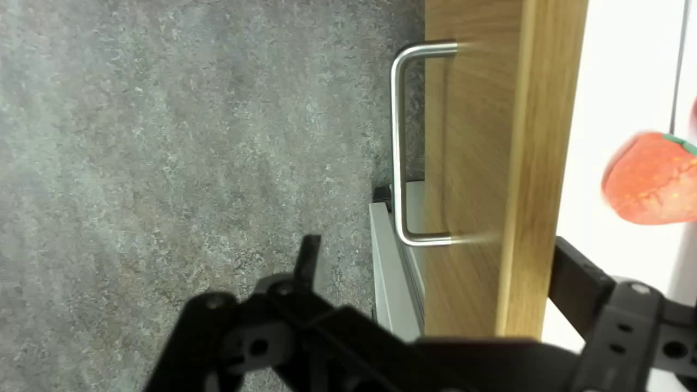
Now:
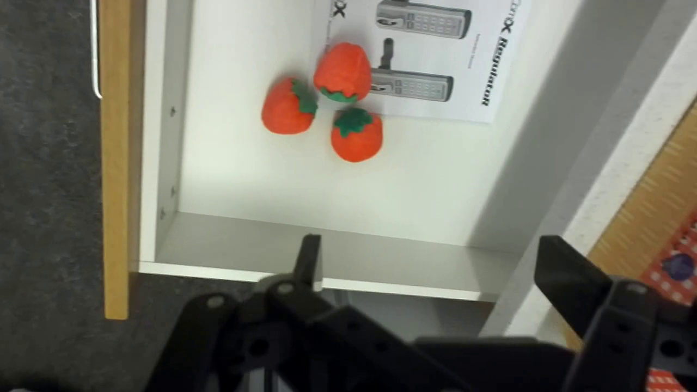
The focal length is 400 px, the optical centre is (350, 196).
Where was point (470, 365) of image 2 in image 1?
on the gripper
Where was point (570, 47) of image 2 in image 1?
out of view
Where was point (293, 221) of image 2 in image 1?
hidden
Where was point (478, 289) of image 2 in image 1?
out of view
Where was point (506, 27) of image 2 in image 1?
out of view
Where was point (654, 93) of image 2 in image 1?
out of view
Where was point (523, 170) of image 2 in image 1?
out of view
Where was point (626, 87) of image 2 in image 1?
out of view
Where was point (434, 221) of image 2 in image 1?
hidden
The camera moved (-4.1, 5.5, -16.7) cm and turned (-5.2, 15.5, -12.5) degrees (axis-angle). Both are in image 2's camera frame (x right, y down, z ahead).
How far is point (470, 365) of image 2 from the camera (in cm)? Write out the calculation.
Same point in image 1: it moves with the camera, so can't triangulate
Estimated depth: about 8.8 cm
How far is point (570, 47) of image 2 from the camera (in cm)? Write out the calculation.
Same point in image 1: out of view, so can't triangulate
Estimated depth: about 39.2 cm
